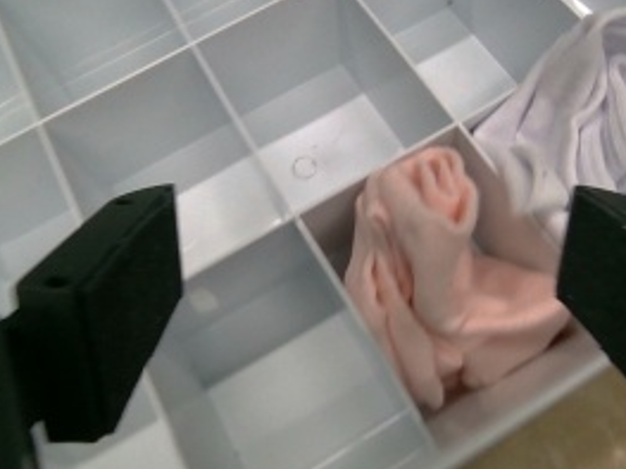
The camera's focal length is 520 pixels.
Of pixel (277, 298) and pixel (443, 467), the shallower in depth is pixel (443, 467).
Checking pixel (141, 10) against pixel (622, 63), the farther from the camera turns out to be pixel (141, 10).
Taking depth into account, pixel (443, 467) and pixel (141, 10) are 237 millimeters apart.
